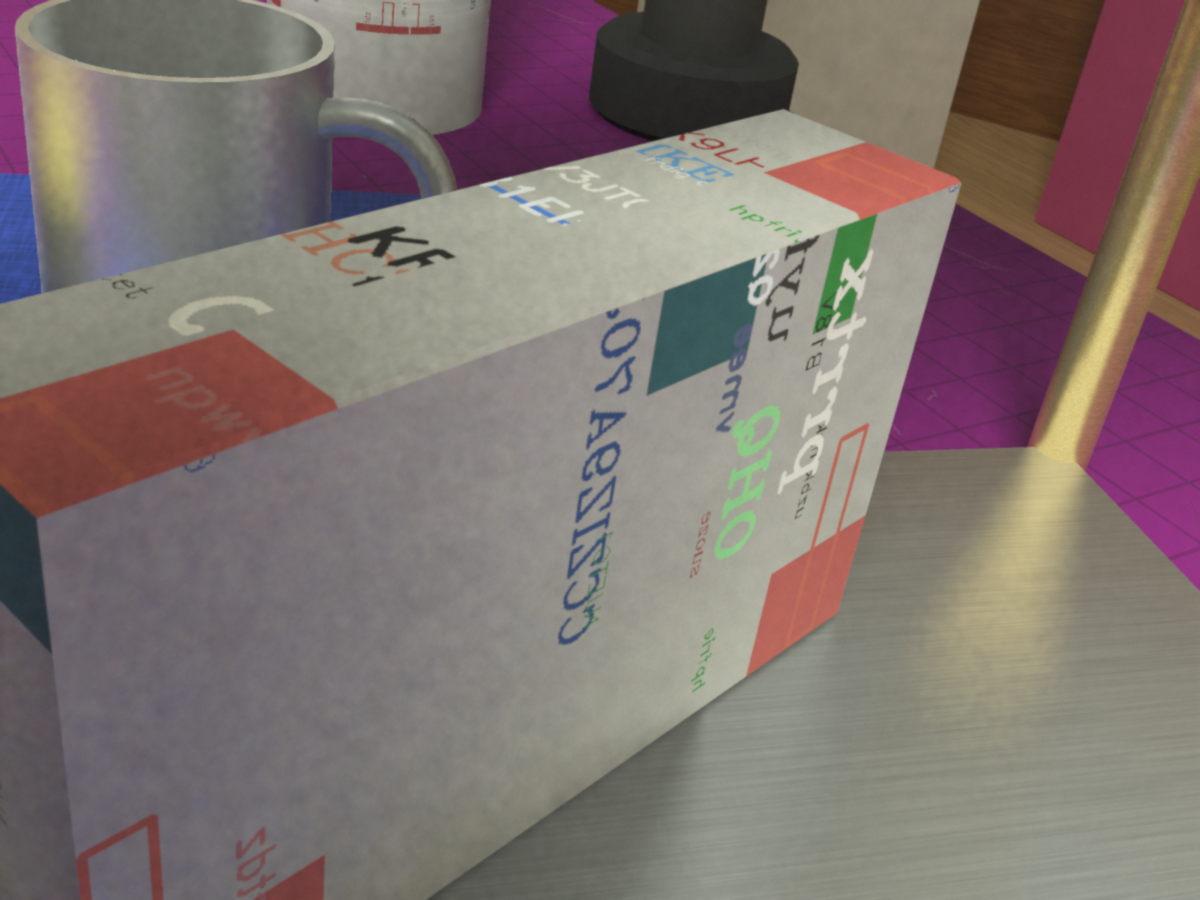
From point (1090, 231) to the mug at (186, 138) it is 83.8 inches.
The camera is separated from the mug at (186, 138) by 12.5 inches.
In this image, the depth of point (1090, 231) is roughly 87.5 inches.
Point (638, 137) has a depth from the camera of 22.2 inches.
Weighing point (774, 537) against point (292, 6) for camera distance, the nearer is point (774, 537).
Point (1199, 555) sits 13.7 inches from the camera.
